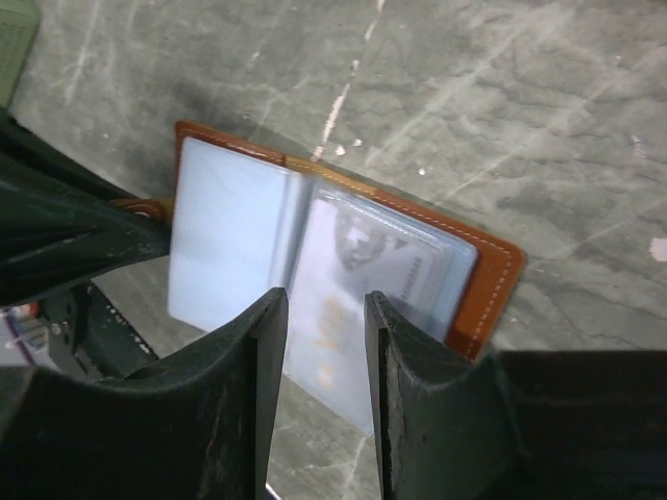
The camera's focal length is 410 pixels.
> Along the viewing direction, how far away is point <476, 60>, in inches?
Estimated at 5 inches.
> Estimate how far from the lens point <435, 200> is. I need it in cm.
15 centimeters from the camera.
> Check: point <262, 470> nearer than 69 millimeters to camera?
no
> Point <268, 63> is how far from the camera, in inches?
Its depth is about 7 inches.
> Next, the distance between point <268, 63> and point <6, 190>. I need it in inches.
Estimated: 4 inches.
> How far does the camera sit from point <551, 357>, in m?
I'd estimate 0.03 meters.
